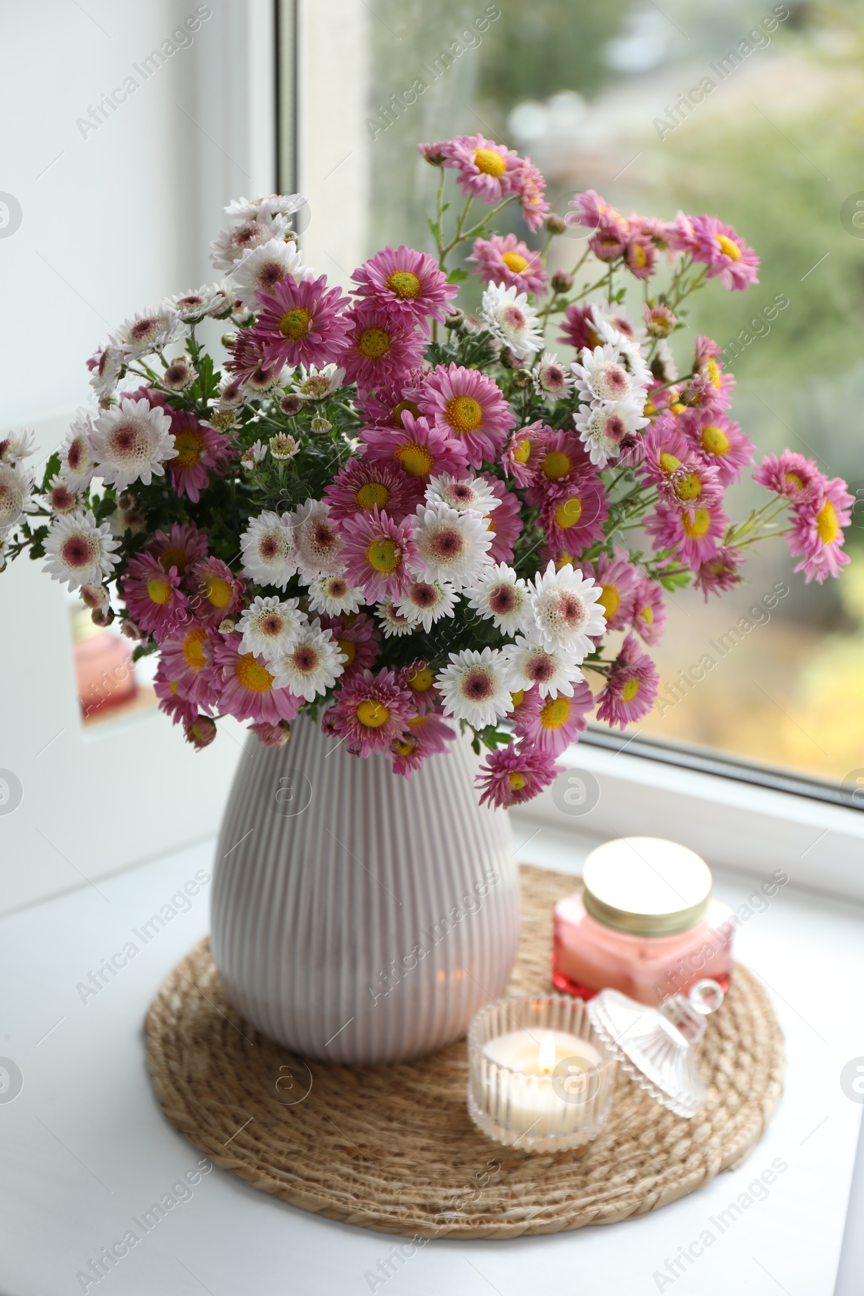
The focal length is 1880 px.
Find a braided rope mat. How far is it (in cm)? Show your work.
Location: (426, 1120)
Endpoints: (162, 1099), (763, 1131)
Span in pixels = sqrt((763 - 162)^2 + (1131 - 1099)^2) = 602 px
Physical span: about 33.0 cm
Depth = focal length * physical span / span in pixels = 1880 * 33.0 / 602 = 103.1 cm
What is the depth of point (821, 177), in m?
1.404
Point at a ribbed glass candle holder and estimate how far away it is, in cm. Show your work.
Location: (539, 1073)
Endpoints: (504, 999), (572, 1146)
Span in pixels = sqrt((572 - 504)^2 + (1146 - 999)^2) = 162 px
Physical span: about 8.7 cm
Depth = focal length * physical span / span in pixels = 1880 * 8.7 / 162 = 101.0 cm
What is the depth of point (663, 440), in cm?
91.4
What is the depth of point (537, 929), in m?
1.220
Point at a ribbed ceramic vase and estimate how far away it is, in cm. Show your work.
Location: (360, 899)
Endpoints: (293, 726), (427, 1050)
Span in pixels = sqrt((427 - 293)^2 + (1050 - 726)^2) = 351 px
Physical span: about 19.1 cm
Depth = focal length * physical span / span in pixels = 1880 * 19.1 / 351 = 102.3 cm
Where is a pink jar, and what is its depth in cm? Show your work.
Location: (641, 924)
Endpoints: (553, 946), (727, 905)
Span in pixels = sqrt((727 - 553)^2 + (946 - 905)^2) = 179 px
Physical span: about 10.6 cm
Depth = focal length * physical span / span in pixels = 1880 * 10.6 / 179 = 111.3 cm
